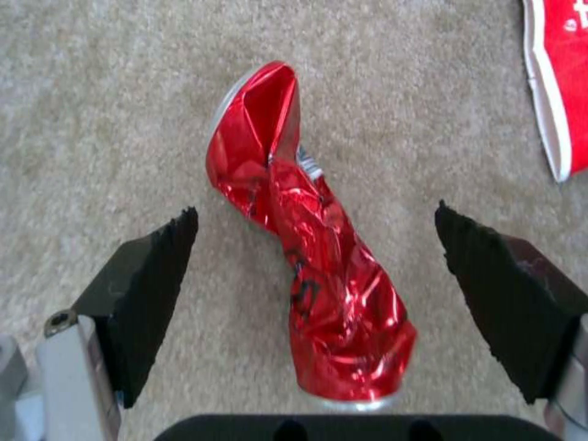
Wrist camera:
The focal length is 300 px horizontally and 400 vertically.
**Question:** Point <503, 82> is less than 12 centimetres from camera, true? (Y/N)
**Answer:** N.

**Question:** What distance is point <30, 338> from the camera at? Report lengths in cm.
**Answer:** 13.5

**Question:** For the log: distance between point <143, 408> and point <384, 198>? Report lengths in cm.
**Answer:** 16.1

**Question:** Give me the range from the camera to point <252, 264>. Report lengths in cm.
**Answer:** 16.5

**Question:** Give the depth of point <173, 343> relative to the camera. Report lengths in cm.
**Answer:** 15.1

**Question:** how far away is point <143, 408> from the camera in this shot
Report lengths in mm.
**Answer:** 146

